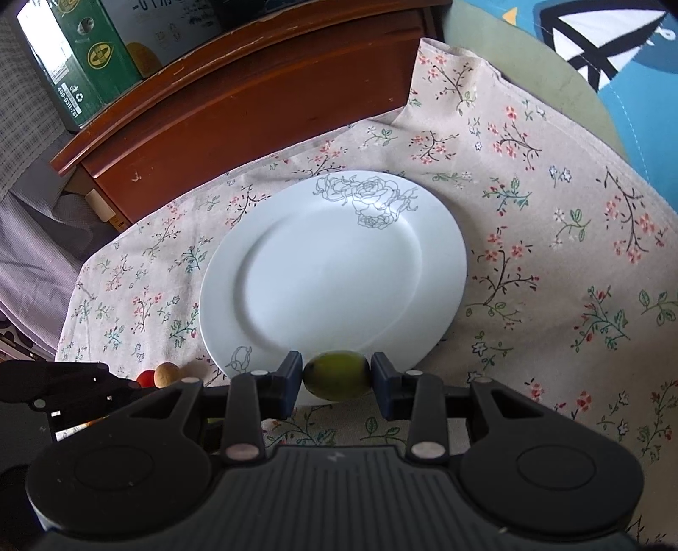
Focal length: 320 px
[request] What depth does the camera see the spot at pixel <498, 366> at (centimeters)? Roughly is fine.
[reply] about 16 cm
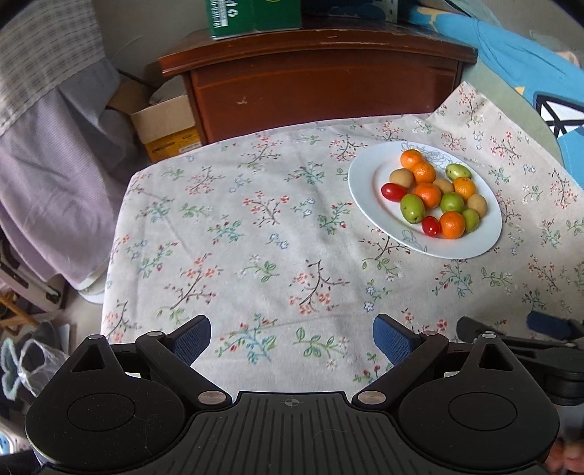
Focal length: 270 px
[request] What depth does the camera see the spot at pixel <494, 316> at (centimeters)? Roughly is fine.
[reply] about 21 cm
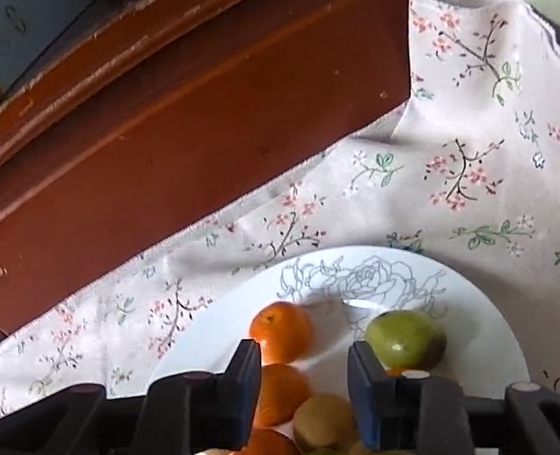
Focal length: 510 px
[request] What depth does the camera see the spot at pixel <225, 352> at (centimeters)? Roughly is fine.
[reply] about 27 cm
